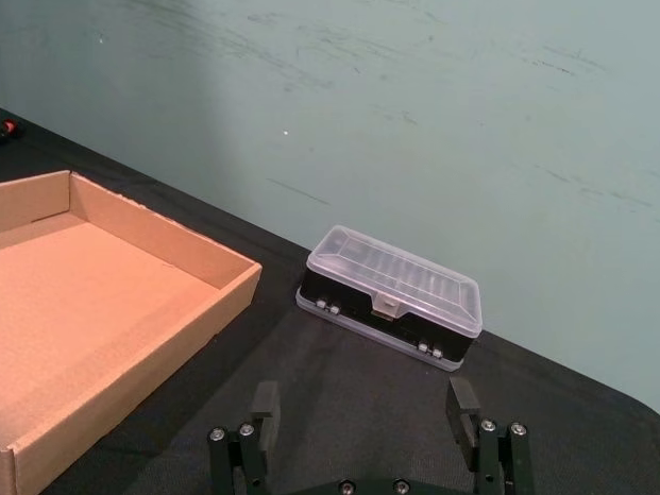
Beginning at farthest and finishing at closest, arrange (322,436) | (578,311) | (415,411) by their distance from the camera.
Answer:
(578,311), (415,411), (322,436)

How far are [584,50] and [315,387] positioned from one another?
536mm

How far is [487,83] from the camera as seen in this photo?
22.69 inches

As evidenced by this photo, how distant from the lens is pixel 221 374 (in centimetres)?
27.9

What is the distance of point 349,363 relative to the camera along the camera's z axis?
12.90 inches

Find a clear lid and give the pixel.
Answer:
[391,293]

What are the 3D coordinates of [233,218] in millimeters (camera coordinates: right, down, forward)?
(-107, -32, 466)

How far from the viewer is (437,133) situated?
0.622 metres

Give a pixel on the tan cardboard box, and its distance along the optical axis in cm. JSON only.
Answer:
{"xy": [88, 311], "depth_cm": 28.6}

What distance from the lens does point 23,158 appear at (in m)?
0.437

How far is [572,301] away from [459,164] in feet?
0.896

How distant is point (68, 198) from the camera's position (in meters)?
0.372

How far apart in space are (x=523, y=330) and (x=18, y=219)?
68.4 centimetres

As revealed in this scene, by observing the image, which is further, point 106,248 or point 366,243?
point 366,243

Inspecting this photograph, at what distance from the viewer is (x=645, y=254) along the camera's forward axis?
579mm

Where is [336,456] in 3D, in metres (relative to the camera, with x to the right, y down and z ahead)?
(0.004, 0.128, 0.254)

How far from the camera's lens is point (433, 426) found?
0.980ft

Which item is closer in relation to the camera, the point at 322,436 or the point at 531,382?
the point at 322,436

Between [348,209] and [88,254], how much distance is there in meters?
0.446
